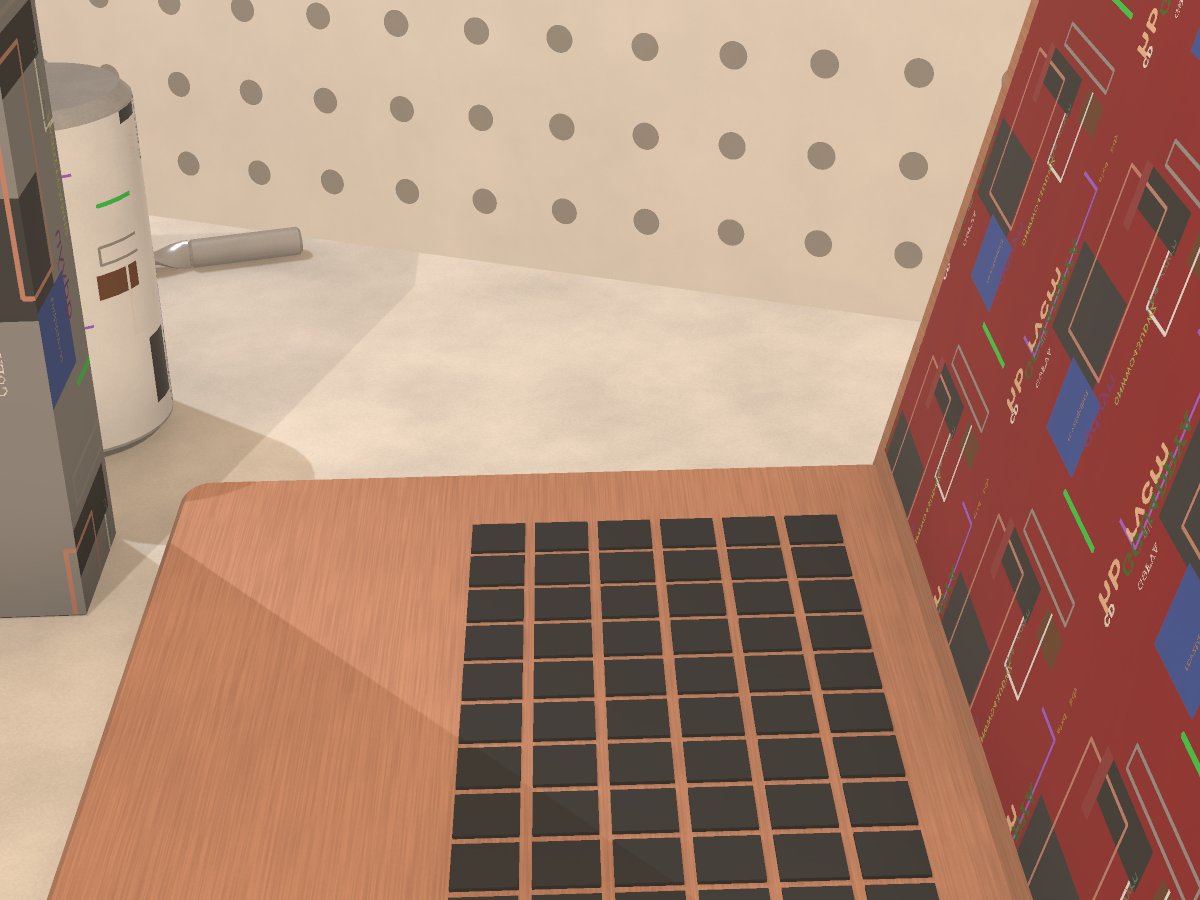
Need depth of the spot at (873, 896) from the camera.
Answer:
44.5 centimeters
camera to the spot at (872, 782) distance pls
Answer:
48.2 centimeters
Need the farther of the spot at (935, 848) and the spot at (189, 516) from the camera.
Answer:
the spot at (189, 516)
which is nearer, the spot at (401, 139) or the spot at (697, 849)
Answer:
the spot at (697, 849)
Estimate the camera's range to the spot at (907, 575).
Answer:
57.0 centimeters
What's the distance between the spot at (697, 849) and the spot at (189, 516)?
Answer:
22.3 centimeters
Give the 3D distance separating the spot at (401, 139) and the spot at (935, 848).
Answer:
74.6 centimeters
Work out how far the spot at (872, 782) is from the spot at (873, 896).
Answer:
4.2 centimeters
